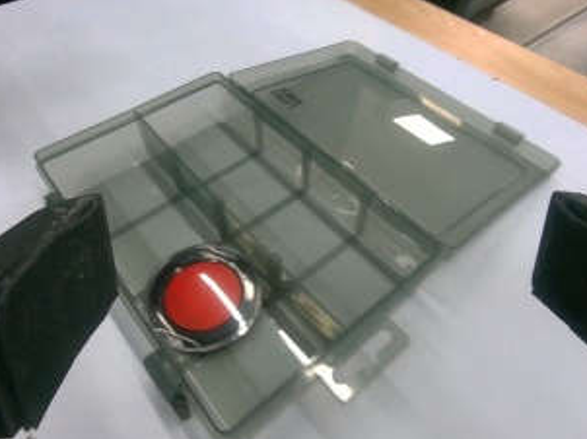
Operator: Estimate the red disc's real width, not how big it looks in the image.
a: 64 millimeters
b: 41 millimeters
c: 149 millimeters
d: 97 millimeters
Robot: b
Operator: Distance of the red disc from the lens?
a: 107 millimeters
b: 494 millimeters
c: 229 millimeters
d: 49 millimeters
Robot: c
